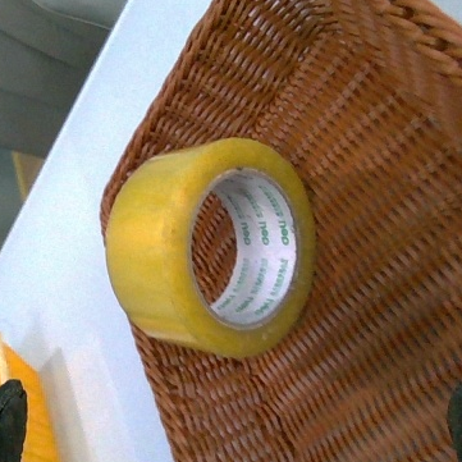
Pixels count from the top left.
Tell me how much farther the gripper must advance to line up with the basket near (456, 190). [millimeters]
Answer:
151 millimeters
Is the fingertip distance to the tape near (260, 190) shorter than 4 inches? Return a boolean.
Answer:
false
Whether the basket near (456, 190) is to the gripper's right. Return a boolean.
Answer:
true
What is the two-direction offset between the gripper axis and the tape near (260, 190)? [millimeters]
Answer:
right by 27 millimeters; down by 27 millimeters
